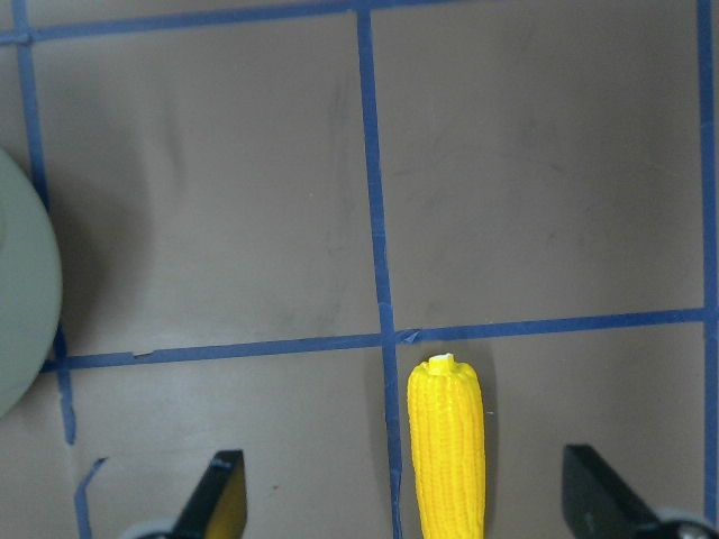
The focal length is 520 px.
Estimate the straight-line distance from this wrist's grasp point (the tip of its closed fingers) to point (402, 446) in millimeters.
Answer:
246

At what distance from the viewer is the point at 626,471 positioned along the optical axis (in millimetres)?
394

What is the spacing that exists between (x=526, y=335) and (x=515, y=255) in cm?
6.0

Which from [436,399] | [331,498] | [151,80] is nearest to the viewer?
[436,399]

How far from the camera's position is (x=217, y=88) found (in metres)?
0.37

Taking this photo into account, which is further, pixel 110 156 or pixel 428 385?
pixel 110 156

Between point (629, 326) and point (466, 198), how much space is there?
15.3cm

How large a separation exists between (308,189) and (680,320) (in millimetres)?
288

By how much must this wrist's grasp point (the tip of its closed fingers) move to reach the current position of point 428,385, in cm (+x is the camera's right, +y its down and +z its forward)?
(3.3, 1.9, 18.8)

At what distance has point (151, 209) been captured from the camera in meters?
0.38

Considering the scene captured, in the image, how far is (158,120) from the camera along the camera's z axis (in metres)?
0.37

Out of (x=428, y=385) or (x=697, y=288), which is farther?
(x=697, y=288)

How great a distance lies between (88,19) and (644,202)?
415 mm

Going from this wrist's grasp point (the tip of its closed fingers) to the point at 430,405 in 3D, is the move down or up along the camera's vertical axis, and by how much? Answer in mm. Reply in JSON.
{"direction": "down", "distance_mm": 32}

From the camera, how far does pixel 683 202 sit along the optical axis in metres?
0.37

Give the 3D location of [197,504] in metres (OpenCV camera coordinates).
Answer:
(-0.037, 0.052, 0.116)

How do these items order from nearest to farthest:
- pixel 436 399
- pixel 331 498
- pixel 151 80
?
pixel 436 399 < pixel 151 80 < pixel 331 498

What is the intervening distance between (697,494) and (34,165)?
1.808 ft

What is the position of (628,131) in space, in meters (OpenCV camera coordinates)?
(0.189, -0.099, 0.368)

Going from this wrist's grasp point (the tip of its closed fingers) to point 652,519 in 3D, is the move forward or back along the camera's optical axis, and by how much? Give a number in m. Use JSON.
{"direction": "back", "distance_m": 0.050}

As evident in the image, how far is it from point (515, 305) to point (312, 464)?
7.60 inches

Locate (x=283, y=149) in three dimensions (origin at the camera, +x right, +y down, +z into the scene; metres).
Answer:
(-0.055, -0.087, 0.373)

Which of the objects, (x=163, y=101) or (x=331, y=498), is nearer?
(x=163, y=101)

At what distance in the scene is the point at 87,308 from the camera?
0.39 meters

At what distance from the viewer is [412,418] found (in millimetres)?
360

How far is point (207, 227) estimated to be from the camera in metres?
0.38

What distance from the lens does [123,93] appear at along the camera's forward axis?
1.214 ft
